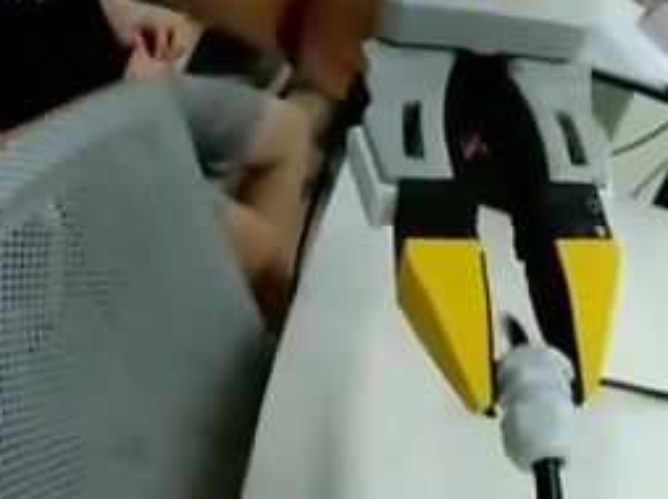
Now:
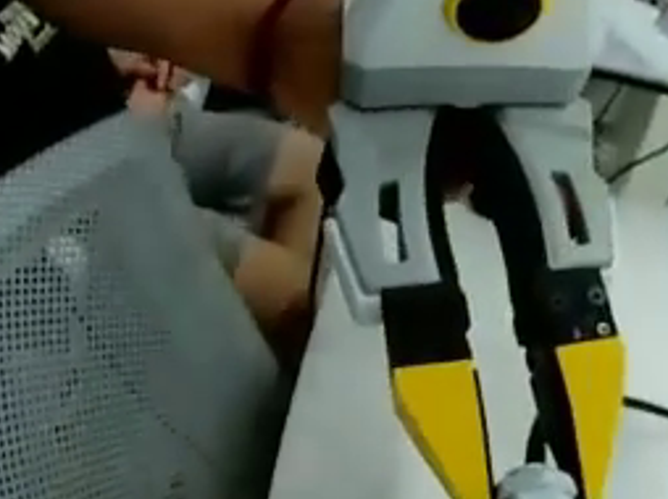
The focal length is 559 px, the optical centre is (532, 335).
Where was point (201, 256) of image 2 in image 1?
[200, 209]
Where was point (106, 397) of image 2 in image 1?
[107, 341]
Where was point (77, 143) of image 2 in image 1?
[97, 97]
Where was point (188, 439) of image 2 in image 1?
[178, 387]
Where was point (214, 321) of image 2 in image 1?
[207, 276]
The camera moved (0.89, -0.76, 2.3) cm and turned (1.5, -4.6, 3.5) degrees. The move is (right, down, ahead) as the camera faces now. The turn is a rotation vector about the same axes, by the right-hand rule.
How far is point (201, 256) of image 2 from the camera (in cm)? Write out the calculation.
Match in image 1: (200, 209)
Lens distortion: too large to triangulate
Estimated depth: about 24.4 cm
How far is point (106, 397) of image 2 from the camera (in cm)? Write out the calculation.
Match in image 1: (107, 341)
Lens distortion: too large to triangulate
Estimated depth: about 17.6 cm
